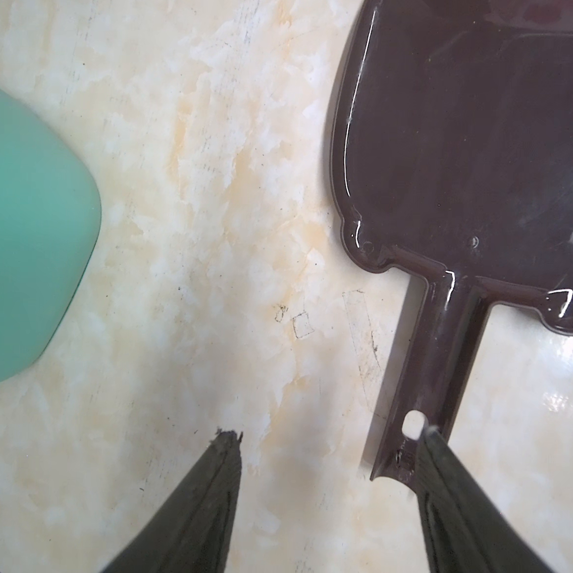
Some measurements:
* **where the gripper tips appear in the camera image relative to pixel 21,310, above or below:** below
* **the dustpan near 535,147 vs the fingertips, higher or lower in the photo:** higher
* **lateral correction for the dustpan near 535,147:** right
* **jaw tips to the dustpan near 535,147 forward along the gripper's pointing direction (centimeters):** 10.1
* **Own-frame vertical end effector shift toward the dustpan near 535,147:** up
